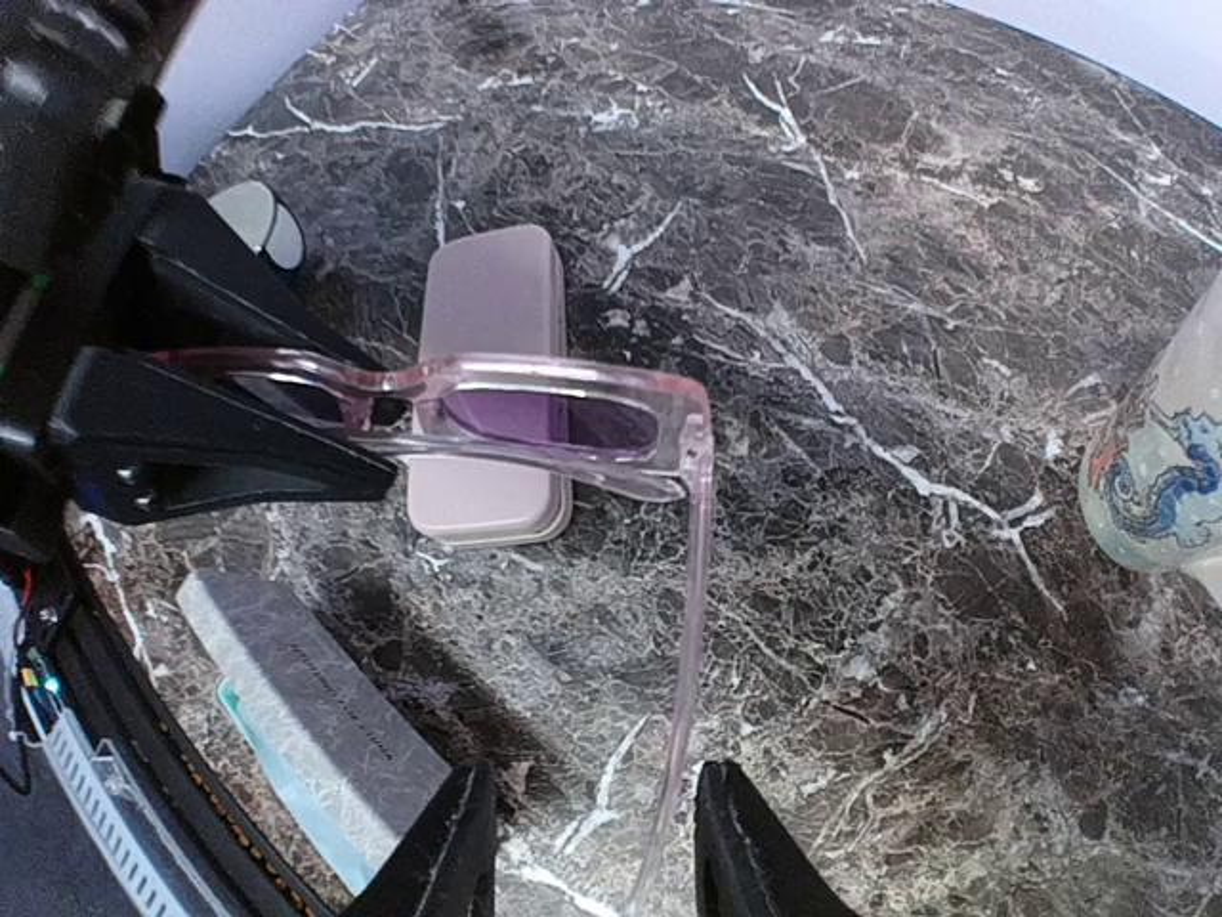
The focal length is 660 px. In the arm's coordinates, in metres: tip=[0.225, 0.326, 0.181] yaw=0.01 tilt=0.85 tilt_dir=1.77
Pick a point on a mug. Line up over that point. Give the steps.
Mug: at (1152, 467)
Spot straight below the gripper: (686, 740)
Offset right in the picture ≈ 0.181 m
Offset up in the picture ≈ 0.074 m
Picture right, in the arm's axes = (cos(yaw), sin(yaw)) = (cos(0.01), sin(0.01)) = (1.000, 0.010)
Picture up, in the arm's axes = (-sin(yaw), cos(yaw)) = (-0.010, 1.000)
Move = offset right × picture right + offset up × picture up = 0.181 × (1.000, 0.010) + 0.074 × (-0.010, 1.000) = (0.180, 0.076) m
Target = tip + move = (0.225, 0.326) + (0.180, 0.076) = (0.405, 0.402) m
Length of the move = √(0.180² + 0.076²) = 0.195 m
Lined up already (within 0.02 m)? 0.195 ≥ 0.02, so no
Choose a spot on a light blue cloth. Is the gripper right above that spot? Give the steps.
Light blue cloth: at (325, 839)
Spot straight below the gripper: (686, 740)
Offset right in the picture ≈ -0.163 m
Offset up in the picture ≈ -0.055 m
Picture right, in the arm's axes = (cos(yaw), sin(yaw)) = (cos(0.01), sin(0.01)) = (1.000, 0.010)
Picture up, in the arm's axes = (-sin(yaw), cos(yaw)) = (-0.010, 1.000)
Move = offset right × picture right + offset up × picture up = -0.163 × (1.000, 0.010) + (-0.055) × (-0.010, 1.000) = (-0.162, -0.057) m
Target = tip + move = (0.225, 0.326) + (-0.162, -0.057) = (0.063, 0.269) m
Length of the move = √((-0.162)² + (-0.057)²) = 0.172 m
Lined up (within 0.02 m)? 0.172 ≥ 0.02, so no
